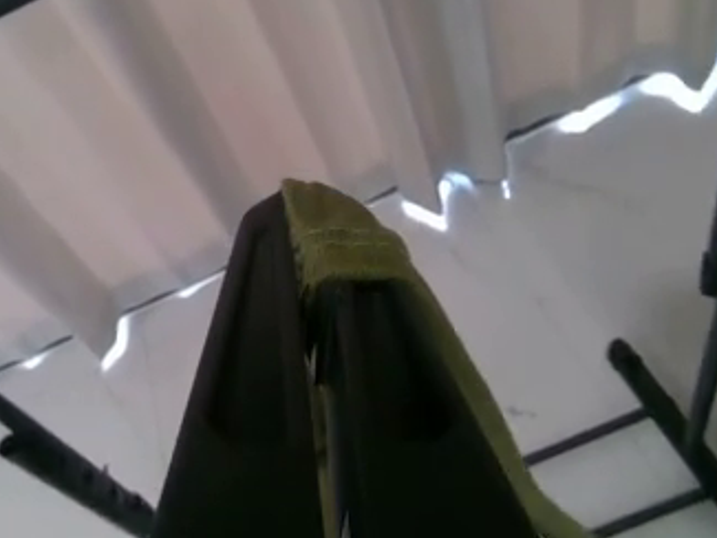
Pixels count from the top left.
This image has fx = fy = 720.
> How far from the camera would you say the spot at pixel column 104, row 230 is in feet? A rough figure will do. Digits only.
5
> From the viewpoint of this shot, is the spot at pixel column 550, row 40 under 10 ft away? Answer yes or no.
yes
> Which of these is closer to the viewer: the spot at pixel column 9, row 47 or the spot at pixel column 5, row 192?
spot at pixel column 9, row 47
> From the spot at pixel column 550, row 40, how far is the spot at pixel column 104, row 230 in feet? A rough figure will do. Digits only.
3
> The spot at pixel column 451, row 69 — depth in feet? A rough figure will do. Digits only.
5
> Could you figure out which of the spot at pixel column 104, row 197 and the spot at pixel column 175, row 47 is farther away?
spot at pixel column 104, row 197
